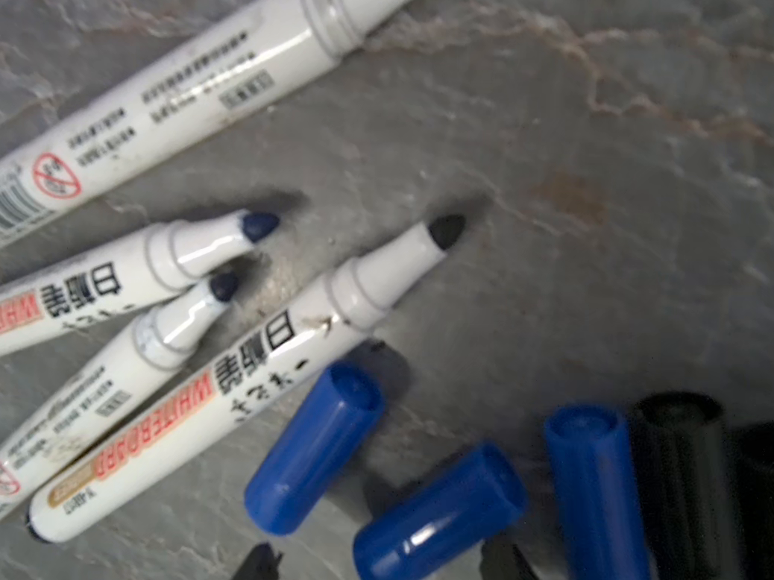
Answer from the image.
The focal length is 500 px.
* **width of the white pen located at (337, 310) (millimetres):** 13
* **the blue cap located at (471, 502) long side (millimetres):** 37
